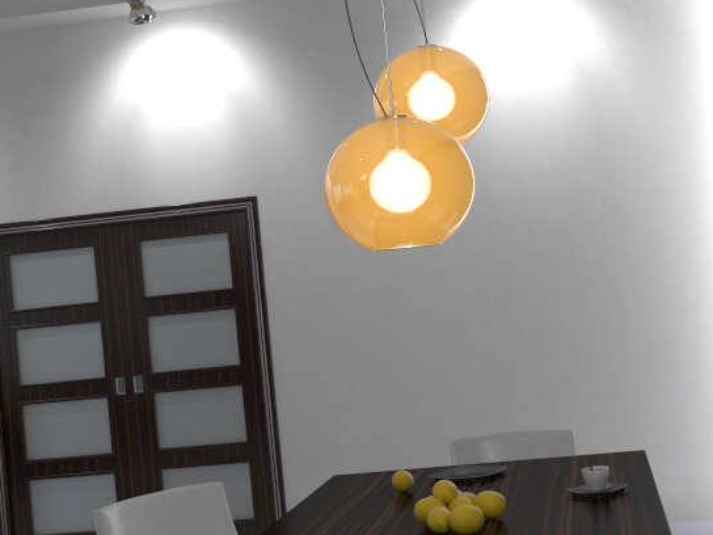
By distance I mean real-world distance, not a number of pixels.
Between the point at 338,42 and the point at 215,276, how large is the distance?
154 centimetres

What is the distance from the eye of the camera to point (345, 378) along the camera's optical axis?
6736 mm

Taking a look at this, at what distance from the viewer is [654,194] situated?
639 centimetres

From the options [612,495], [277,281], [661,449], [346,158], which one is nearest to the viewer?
[346,158]

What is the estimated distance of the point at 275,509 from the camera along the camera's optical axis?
6.80 m

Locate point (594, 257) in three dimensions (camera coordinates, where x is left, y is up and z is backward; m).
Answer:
(-1.34, 0.05, -6.46)

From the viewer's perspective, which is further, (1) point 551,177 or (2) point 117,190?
(2) point 117,190

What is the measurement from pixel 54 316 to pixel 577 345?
3.10 meters

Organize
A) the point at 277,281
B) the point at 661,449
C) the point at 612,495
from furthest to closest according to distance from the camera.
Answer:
1. the point at 277,281
2. the point at 661,449
3. the point at 612,495

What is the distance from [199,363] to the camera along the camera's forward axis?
22.8 feet

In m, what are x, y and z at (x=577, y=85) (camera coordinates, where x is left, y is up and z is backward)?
(-1.25, 1.03, -6.48)

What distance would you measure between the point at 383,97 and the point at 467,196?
894 mm

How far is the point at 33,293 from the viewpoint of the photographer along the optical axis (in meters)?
7.15

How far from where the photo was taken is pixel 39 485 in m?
7.13

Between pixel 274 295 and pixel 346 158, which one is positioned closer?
pixel 346 158

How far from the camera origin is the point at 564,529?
9.59 feet

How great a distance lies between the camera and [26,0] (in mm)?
6807

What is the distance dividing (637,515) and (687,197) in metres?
3.71

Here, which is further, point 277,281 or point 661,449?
point 277,281

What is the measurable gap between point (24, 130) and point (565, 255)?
3.30 meters

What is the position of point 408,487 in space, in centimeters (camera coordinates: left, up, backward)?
(-17, -70, -371)

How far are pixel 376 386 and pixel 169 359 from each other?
1255 millimetres

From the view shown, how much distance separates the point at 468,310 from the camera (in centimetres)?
660
